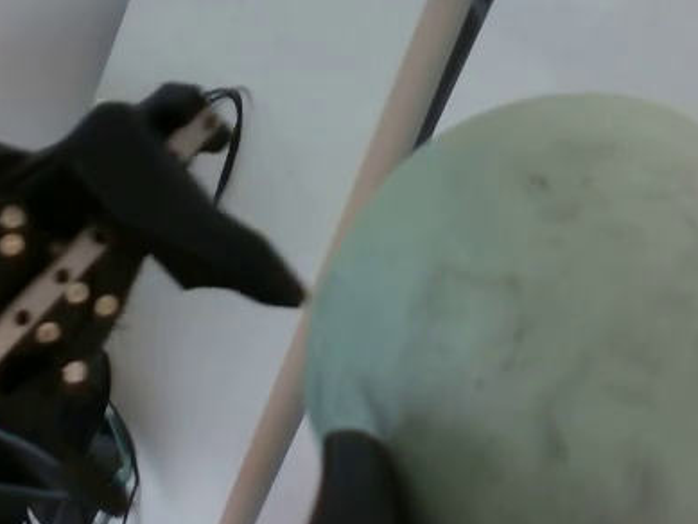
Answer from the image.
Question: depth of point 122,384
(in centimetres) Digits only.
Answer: 90.3

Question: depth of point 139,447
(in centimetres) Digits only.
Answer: 83.8

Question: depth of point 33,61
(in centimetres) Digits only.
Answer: 118.3

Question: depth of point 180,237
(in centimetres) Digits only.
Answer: 25.3

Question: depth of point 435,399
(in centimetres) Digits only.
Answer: 11.1

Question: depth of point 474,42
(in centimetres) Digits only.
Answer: 66.1

